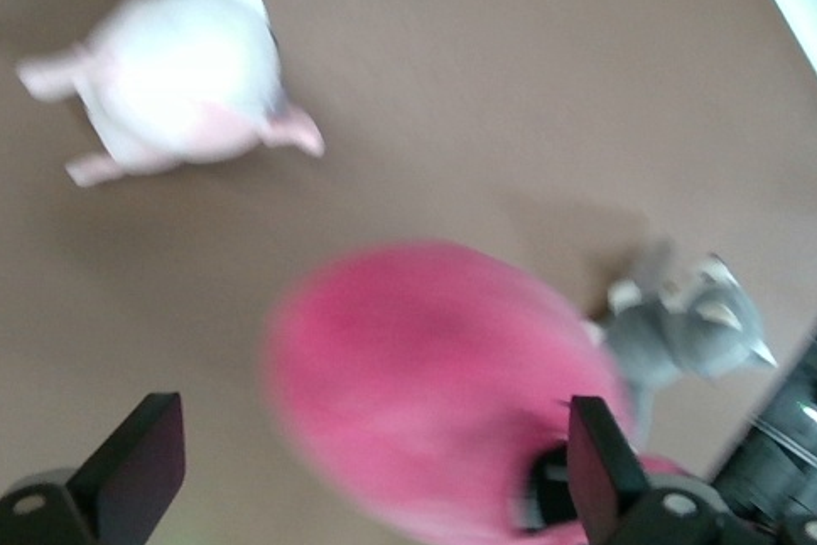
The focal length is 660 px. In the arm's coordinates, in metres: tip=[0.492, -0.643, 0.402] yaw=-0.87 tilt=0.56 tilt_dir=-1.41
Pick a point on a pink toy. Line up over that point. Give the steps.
Pink toy: at (424, 363)
Spot straight below the gripper: (187, 158)
Error right in the picture ≈ 0.031 m
Error up in the picture ≈ -0.011 m
Picture right, in the arm's axes = (cos(yaw), sin(yaw)) = (cos(-0.87), sin(-0.87)) = (0.645, -0.764)
Picture up, in the arm's axes = (-sin(yaw), cos(yaw)) = (0.764, 0.645)
Move = error right × picture right + error up × picture up = 0.031 × (0.645, -0.764) + (-0.011) × (0.764, 0.645) = (0.012, -0.031) m
New position = tip + move = (0.492, -0.643) + (0.012, -0.031) = (0.504, -0.674) m
Distance to move = √(0.012² + (-0.031)²) = 0.033 m
Already lined up (within 0.02 m)? 0.033 ≥ 0.02, so no
